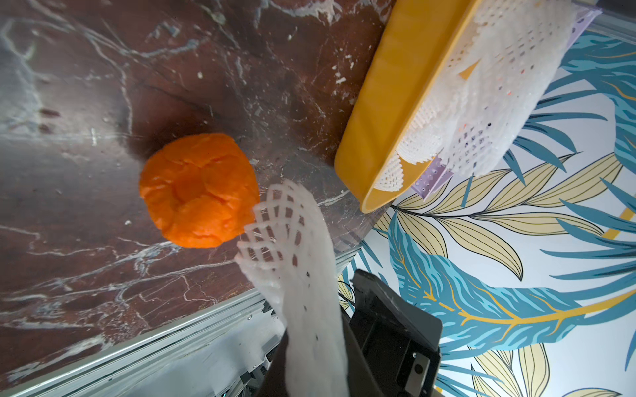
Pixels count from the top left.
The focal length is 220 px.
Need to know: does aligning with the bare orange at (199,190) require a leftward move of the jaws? Yes.
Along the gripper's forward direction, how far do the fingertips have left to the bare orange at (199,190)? About 3.0 cm.
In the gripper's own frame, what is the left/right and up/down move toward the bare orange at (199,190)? Left: 5.4 cm and up: 4.5 cm.
